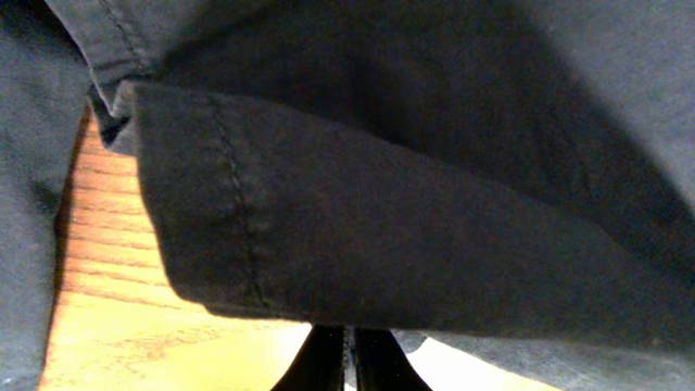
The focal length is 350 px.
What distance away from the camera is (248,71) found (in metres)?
0.091

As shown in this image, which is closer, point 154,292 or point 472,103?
point 472,103

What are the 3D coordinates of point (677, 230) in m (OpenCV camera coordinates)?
(0.104, 0.011, 0.111)

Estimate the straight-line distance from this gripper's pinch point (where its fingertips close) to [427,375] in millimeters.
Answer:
66

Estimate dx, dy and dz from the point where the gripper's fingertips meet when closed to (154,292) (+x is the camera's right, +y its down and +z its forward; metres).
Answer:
(-0.068, 0.000, 0.027)

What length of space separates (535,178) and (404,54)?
0.176 feet

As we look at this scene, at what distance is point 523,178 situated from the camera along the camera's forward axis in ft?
0.343

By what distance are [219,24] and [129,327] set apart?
0.112 meters

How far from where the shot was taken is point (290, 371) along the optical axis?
0.199 ft

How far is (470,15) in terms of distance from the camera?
87 mm

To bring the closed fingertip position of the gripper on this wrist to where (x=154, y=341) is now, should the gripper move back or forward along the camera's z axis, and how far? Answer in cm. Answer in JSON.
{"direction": "forward", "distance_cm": 3.7}

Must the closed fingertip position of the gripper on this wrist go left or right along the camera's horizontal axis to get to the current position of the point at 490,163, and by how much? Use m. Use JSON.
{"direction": "right", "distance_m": 0.041}

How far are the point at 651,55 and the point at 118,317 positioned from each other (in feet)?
0.604

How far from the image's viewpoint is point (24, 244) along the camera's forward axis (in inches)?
3.91

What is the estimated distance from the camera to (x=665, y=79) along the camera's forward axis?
3.64 inches

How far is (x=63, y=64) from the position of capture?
80mm

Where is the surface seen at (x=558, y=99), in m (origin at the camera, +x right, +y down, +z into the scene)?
(0.057, -0.027, 0.096)

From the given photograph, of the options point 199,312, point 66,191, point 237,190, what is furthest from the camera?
point 199,312

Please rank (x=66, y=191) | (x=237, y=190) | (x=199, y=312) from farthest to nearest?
(x=199, y=312), (x=66, y=191), (x=237, y=190)

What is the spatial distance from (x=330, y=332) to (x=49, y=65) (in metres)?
0.086

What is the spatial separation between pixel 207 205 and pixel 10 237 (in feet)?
0.210

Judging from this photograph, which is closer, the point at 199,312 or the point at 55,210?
the point at 55,210

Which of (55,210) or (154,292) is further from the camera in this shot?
(154,292)

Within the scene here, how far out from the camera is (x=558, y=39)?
8.9 centimetres

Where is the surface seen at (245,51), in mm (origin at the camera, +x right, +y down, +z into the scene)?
(-26, -36, 88)

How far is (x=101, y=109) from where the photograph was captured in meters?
0.091
